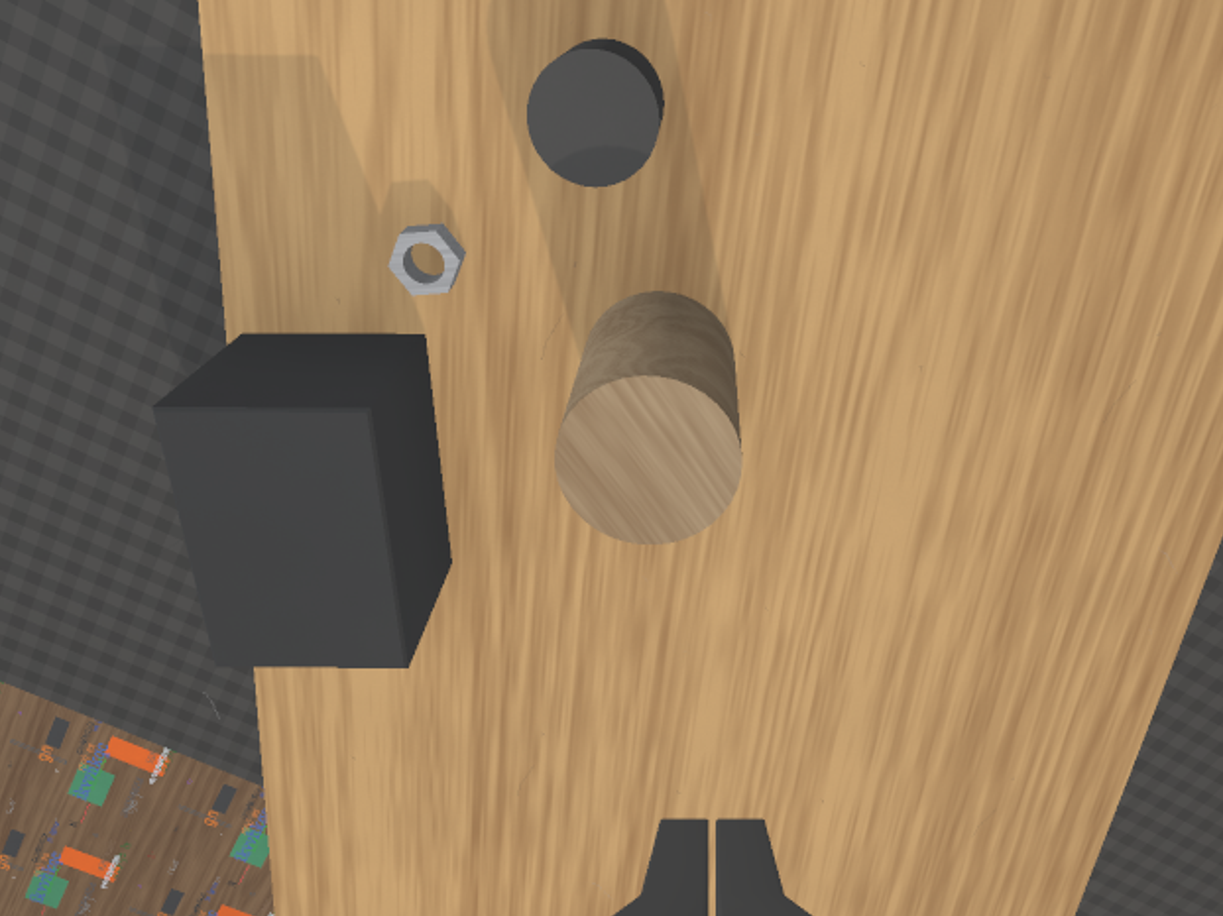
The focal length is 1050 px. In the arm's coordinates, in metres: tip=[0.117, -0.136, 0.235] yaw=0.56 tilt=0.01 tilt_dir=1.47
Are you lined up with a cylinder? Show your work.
Cylinder: at (651, 421)
Where the gripper would land: (708, 428)
Error right in the image ≈ -0.012 m
Error up in the image ≈ 0.030 m
Image right, in the arm's axes = (cos(yaw), sin(yaw)) = (cos(0.56), sin(0.56)) = (0.847, 0.531)
Image up, in the arm's axes = (-sin(yaw), cos(yaw)) = (-0.531, 0.847)
Move = error right × image right + error up × image up = -0.012 × (0.847, 0.531) + 0.030 × (-0.531, 0.847) = (-0.026, 0.019) m
Target = tip + move = (0.117, -0.136) + (-0.026, 0.019) = (0.091, -0.117) m
Distance to move = √((-0.026)² + 0.019²) = 0.032 m
Lined up (within 0.02 m)? 0.032 ≥ 0.02, so no
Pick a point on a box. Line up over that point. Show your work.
Box: at (311, 498)
Where the gripper would land: (708, 428)
Error right in the image ≈ -0.092 m
Error up in the image ≈ 0.007 m, ignoring height (the point only appears below the landing spot because of the viewpoint)
Image right, in the arm's axes = (cos(yaw), sin(yaw)) = (cos(0.56), sin(0.56)) = (0.847, 0.531)
Image up, in the arm's axes = (-sin(yaw), cos(yaw)) = (-0.531, 0.847)
Move = error right × image right + error up × image up = -0.092 × (0.847, 0.531) + 0.007 × (-0.531, 0.847) = (-0.082, -0.043) m
Target = tip + move = (0.117, -0.136) + (-0.082, -0.043) = (0.035, -0.179) m
Distance to move = √((-0.082)² + (-0.043)²) = 0.093 m
Lined up to begin with (within 0.02 m)? 0.093 ≥ 0.02, so no
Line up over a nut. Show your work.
Nut: at (413, 274)
Where the gripper would land: (708, 428)
Error right in the image ≈ -0.075 m
Error up in the image ≈ 0.047 m
Image right, in the arm's axes = (cos(yaw), sin(yaw)) = (cos(0.56), sin(0.56)) = (0.847, 0.531)
Image up, in the arm's axes = (-sin(yaw), cos(yaw)) = (-0.531, 0.847)
Move = error right × image right + error up × image up = -0.075 × (0.847, 0.531) + 0.047 × (-0.531, 0.847) = (-0.088, 0.000) m
Target = tip + move = (0.117, -0.136) + (-0.088, 0.000) = (0.029, -0.136) m
Distance to move = √((-0.088)² + 0.000²) = 0.088 m
Lined up to begin with (within 0.02 m)? 0.088 ≥ 0.02, so no
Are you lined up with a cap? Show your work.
Cap: at (596, 113)
Where the gripper would land: (708, 428)
Error right in the image ≈ -0.023 m
Error up in the image ≈ 0.089 m
Image right, in the arm's axes = (cos(yaw), sin(yaw)) = (cos(0.56), sin(0.56)) = (0.847, 0.531)
Image up, in the arm's axes = (-sin(yaw), cos(yaw)) = (-0.531, 0.847)
Move = error right × image right + error up × image up = -0.023 × (0.847, 0.531) + 0.089 × (-0.531, 0.847) = (-0.067, 0.063) m
Target = tip + move = (0.117, -0.136) + (-0.067, 0.063) = (0.050, -0.073) m
Distance to move = √((-0.067)² + 0.063²) = 0.092 m
Lined up (within 0.02 m)? 0.092 ≥ 0.02, so no
